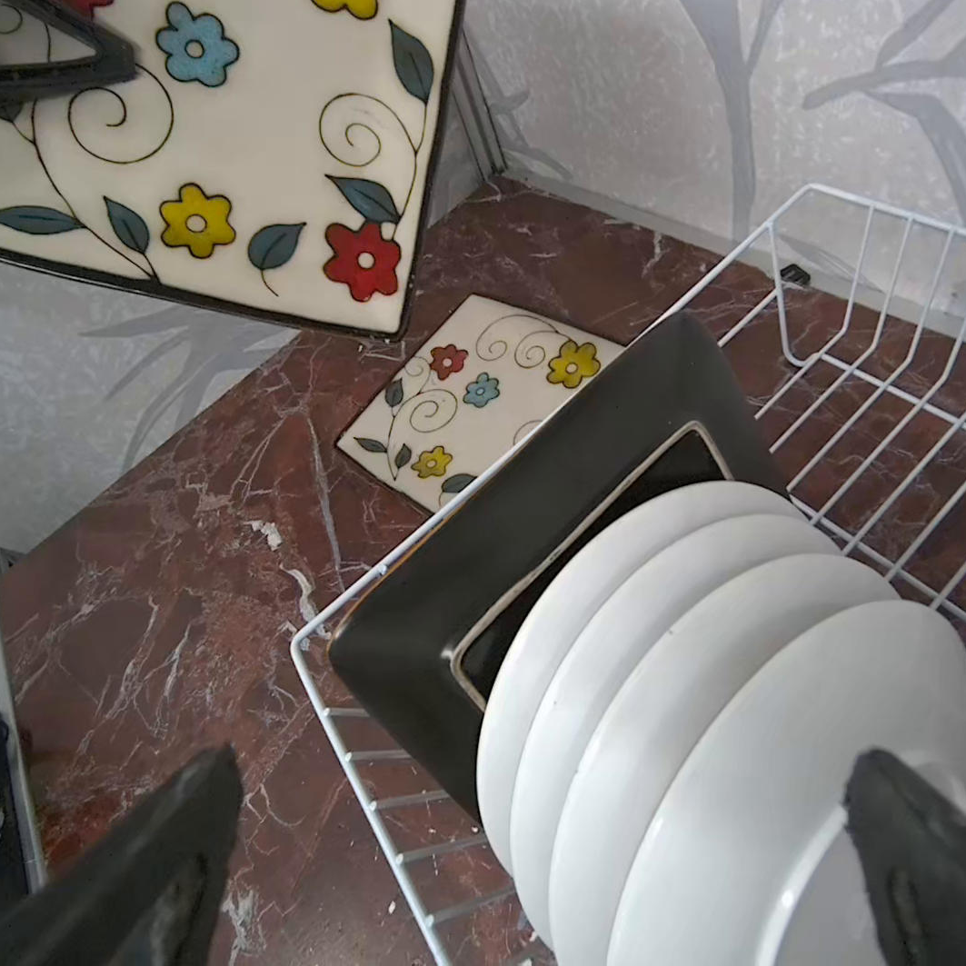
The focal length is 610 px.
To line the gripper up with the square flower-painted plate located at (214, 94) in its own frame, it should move 0.156 m left and 0.088 m up.
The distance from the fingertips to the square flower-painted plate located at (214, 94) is 0.336 m.
